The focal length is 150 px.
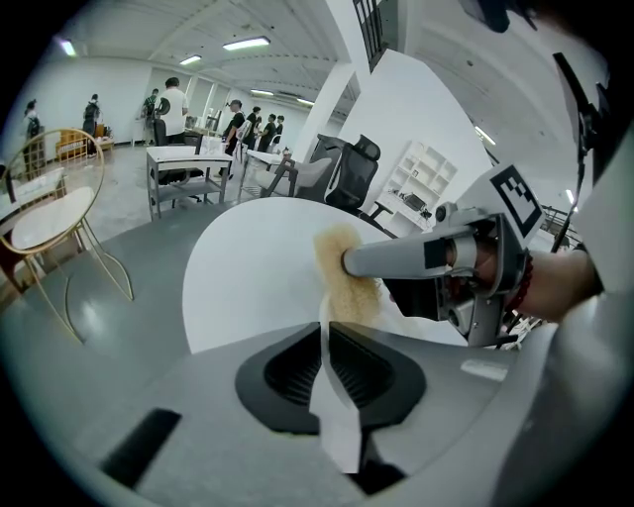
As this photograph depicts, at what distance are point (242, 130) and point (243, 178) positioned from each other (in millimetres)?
1120

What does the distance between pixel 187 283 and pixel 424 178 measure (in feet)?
11.11

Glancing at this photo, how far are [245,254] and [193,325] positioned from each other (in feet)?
0.31

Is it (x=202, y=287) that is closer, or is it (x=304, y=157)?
(x=202, y=287)

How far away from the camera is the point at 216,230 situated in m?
0.17

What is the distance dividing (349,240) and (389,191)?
2996mm

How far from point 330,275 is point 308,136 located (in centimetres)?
258.8

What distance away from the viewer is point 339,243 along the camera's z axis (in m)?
0.14

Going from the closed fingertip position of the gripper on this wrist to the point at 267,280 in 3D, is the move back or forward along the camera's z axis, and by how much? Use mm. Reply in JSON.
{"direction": "forward", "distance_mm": 42}

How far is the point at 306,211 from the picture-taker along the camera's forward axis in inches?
13.14

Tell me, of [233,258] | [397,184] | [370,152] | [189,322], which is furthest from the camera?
[397,184]

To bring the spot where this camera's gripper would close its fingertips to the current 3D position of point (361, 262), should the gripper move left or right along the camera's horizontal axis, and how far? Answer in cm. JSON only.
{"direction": "right", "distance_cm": 2.4}

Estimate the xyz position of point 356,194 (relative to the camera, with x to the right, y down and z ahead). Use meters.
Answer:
(0.351, -0.565, 1.474)

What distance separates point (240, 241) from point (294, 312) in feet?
0.36

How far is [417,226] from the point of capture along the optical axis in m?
2.60

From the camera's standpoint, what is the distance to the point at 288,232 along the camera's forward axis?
23.7 centimetres

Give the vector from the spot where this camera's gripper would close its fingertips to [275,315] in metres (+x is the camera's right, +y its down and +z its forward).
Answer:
(-0.051, 0.008, 0.018)

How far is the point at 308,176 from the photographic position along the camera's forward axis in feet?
3.44

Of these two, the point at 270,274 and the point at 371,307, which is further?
the point at 270,274

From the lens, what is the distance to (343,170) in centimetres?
128.6

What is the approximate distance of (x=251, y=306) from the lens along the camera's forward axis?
0.12 meters

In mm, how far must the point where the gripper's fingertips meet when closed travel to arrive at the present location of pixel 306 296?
56

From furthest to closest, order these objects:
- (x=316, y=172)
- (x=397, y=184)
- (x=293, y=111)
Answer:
1. (x=293, y=111)
2. (x=397, y=184)
3. (x=316, y=172)

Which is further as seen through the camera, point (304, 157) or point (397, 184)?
point (397, 184)

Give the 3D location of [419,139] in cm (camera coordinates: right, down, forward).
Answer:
(184.5, -209.2, 215.0)

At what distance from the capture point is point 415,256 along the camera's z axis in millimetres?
93

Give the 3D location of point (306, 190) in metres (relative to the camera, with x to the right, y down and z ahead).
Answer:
(-0.208, -0.783, 1.913)
